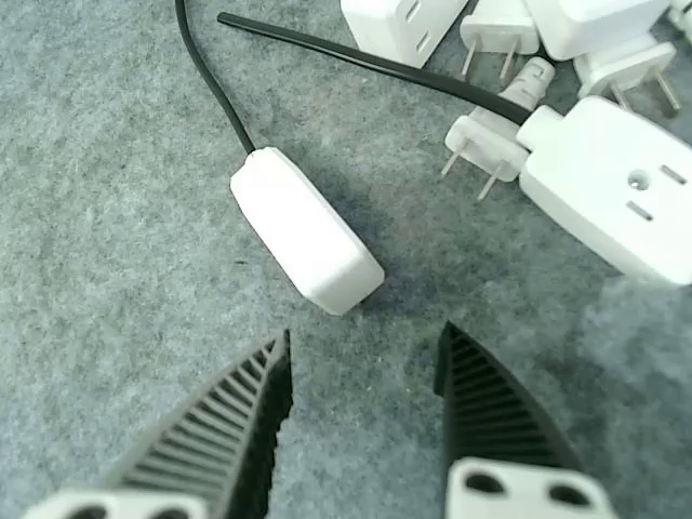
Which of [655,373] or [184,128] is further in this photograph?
[184,128]

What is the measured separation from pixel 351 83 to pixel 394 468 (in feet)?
0.42

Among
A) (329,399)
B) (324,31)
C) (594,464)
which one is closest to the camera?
(594,464)

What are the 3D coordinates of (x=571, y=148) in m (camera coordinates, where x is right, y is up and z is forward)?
(0.060, 0.029, 0.129)

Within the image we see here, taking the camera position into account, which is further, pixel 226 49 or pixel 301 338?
pixel 226 49

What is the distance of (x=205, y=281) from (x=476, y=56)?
0.392 feet

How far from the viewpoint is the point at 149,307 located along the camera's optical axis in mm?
175

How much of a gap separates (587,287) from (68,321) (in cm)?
17.8

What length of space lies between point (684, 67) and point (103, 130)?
0.21 metres

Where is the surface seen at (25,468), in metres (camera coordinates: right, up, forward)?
(-0.114, -0.075, 0.175)

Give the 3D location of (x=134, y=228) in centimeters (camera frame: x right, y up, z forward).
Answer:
(-7.9, 1.2, 18.4)

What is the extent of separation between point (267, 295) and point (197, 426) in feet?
0.25

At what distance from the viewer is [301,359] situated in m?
0.16

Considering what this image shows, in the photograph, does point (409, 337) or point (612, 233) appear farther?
point (409, 337)

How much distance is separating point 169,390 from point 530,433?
0.12 m

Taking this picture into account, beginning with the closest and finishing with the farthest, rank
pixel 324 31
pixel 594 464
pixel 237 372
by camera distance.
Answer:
pixel 237 372 → pixel 594 464 → pixel 324 31

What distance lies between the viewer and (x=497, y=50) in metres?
0.16

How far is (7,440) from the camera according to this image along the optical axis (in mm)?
180

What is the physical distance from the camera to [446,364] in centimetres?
11.3

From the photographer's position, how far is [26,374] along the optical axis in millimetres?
183

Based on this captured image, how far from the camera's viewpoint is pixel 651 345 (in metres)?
0.13

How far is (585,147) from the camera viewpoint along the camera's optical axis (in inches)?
5.02

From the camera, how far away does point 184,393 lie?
0.17 metres
